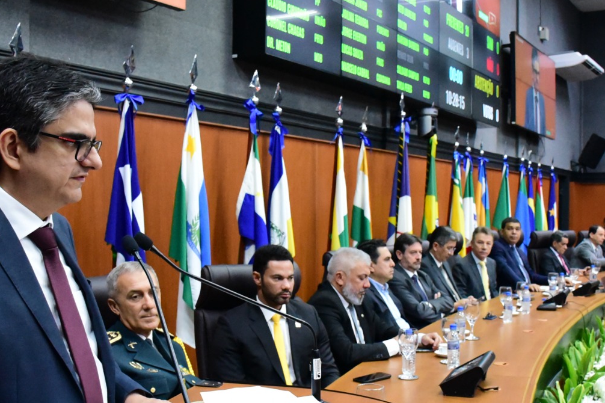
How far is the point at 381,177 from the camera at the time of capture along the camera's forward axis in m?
6.24

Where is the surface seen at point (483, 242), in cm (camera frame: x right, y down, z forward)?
(154, 35, 579)

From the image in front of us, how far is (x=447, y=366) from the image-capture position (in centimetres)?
266

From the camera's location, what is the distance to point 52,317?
4.05 feet

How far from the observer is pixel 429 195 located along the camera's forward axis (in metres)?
6.30

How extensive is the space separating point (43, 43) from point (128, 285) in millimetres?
1667

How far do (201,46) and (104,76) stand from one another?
2.80 ft

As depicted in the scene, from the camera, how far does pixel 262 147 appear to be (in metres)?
4.76

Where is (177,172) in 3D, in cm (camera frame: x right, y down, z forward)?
(-75, -17, 415)

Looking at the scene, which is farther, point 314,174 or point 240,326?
point 314,174

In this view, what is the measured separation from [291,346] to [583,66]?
31.7ft

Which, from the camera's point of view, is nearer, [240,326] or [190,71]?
[240,326]

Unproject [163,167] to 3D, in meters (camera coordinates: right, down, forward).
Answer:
(-0.82, -0.20, 4.08)

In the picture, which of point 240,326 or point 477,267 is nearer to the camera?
point 240,326

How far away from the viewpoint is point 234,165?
4578 mm

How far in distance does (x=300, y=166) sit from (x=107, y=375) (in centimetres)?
387

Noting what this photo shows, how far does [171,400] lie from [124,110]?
7.34 ft

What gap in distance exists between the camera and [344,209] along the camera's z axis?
514 centimetres

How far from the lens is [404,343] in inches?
98.5

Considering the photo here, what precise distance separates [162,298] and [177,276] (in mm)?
240

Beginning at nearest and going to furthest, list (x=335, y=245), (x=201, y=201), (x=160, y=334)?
(x=160, y=334) → (x=201, y=201) → (x=335, y=245)

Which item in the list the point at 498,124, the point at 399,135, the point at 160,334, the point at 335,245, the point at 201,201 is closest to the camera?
the point at 160,334

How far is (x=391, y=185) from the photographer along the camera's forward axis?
6.39m
